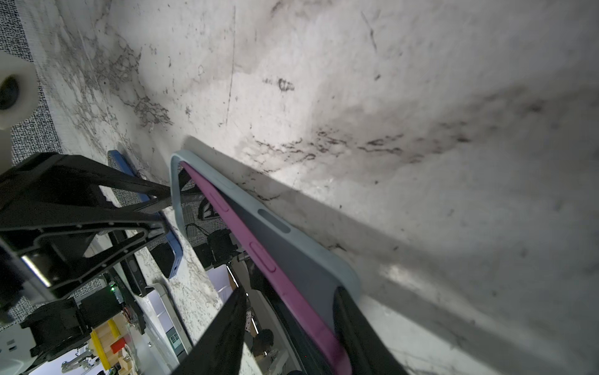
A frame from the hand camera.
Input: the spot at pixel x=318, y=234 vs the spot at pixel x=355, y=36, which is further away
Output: The spot at pixel x=318, y=234 is farther.
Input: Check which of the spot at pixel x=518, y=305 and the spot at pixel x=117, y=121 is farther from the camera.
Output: It would be the spot at pixel x=117, y=121.
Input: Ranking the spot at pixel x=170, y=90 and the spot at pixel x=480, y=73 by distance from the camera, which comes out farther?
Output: That would be the spot at pixel x=170, y=90.
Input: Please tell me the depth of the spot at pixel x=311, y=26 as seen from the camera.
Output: Maybe 8.0cm.
